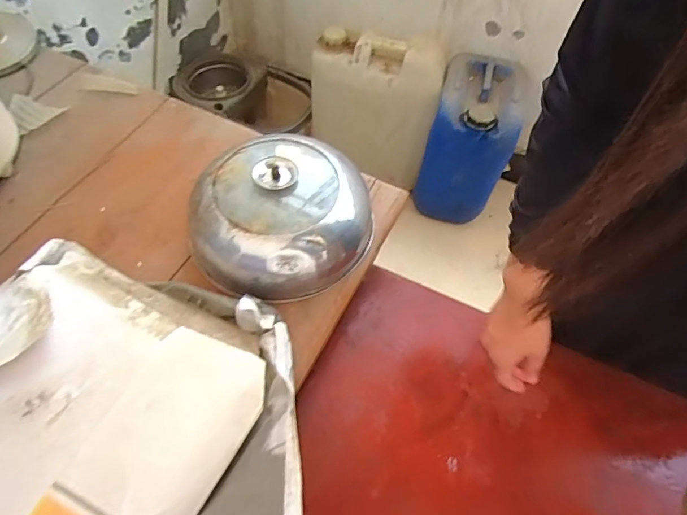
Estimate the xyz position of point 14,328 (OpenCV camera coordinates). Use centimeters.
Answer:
(-34.8, 7.6, 46.7)

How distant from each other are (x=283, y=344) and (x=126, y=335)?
0.173m

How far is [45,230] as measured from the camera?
62.1 centimetres

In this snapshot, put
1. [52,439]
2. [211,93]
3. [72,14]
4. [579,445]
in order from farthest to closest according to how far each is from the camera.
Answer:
[211,93] > [72,14] > [579,445] > [52,439]

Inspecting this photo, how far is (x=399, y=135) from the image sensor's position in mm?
1250

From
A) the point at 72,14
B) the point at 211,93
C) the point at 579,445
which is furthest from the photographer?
the point at 211,93

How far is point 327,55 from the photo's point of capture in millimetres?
1134

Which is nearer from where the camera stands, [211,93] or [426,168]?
[426,168]

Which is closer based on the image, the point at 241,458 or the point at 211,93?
the point at 241,458

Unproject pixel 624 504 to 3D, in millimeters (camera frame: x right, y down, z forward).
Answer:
(340, 300, 535)

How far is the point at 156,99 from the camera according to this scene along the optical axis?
0.773 metres

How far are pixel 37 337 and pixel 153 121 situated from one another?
16.88 inches

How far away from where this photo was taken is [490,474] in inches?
21.33

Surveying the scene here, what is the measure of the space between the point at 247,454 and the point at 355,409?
0.551 ft

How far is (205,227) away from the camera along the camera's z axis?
0.559 metres

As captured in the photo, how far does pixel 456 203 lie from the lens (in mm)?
1307

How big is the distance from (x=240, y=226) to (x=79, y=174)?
333mm

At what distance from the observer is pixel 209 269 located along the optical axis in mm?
572

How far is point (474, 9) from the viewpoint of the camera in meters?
1.145

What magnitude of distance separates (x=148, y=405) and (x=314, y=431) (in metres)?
0.202

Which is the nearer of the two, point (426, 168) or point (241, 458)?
point (241, 458)

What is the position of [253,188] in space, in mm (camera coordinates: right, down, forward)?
(-114, -87, 560)

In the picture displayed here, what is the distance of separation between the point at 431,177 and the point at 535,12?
1.621 ft
